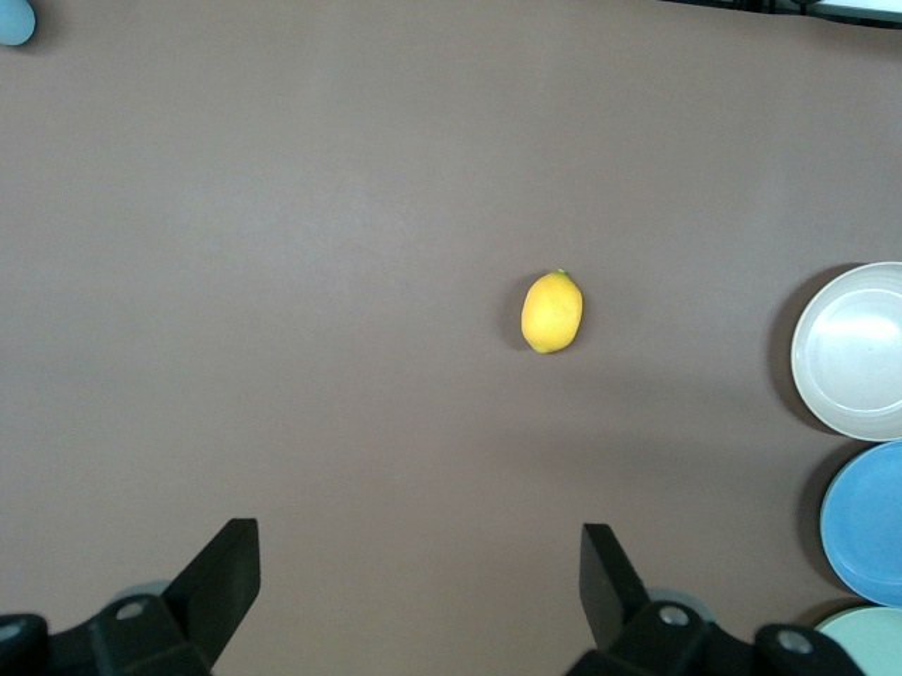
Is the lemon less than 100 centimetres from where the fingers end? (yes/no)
yes
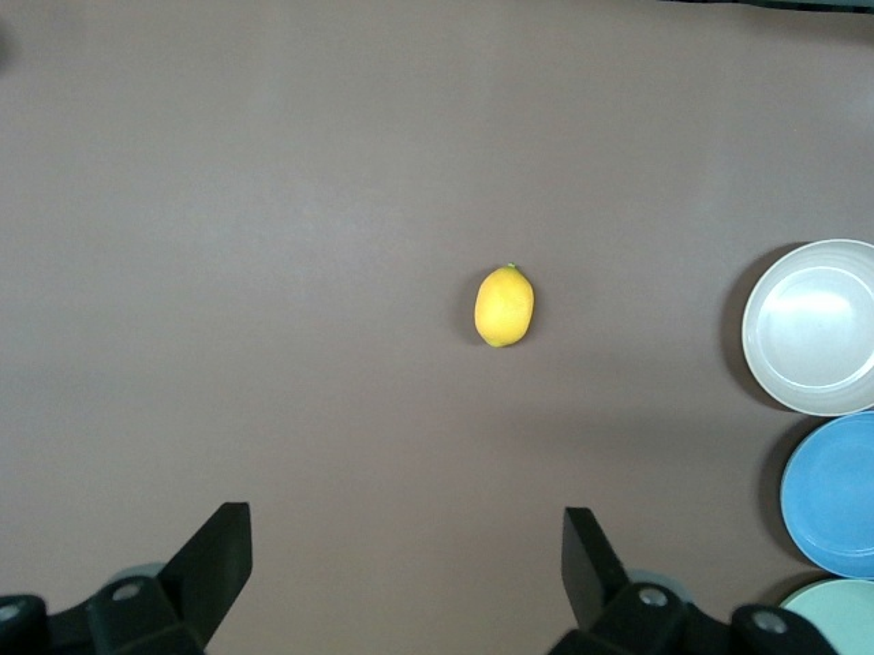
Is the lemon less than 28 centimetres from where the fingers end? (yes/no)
no
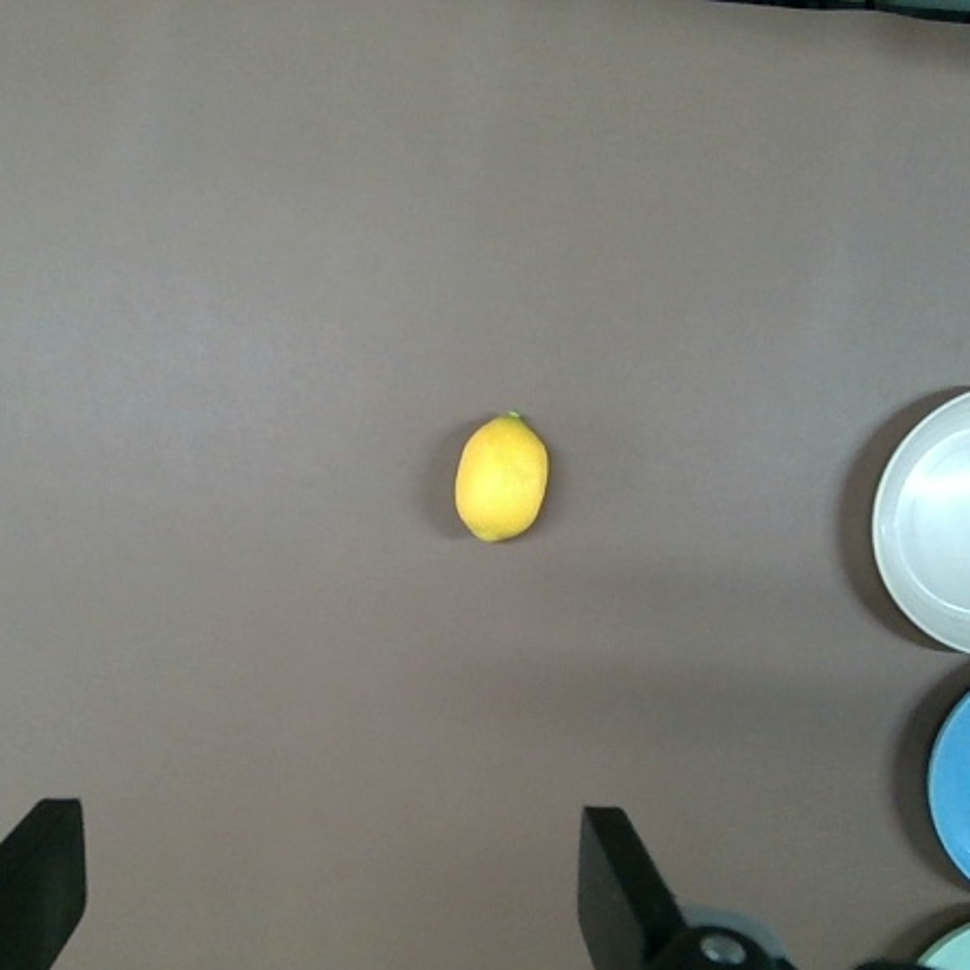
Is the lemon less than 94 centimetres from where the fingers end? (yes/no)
yes
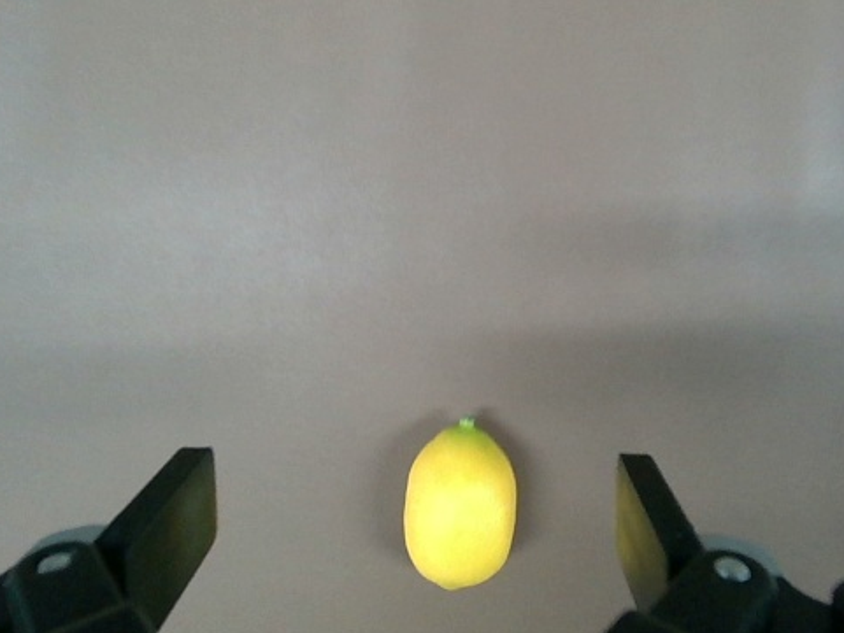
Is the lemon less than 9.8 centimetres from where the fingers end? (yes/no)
no
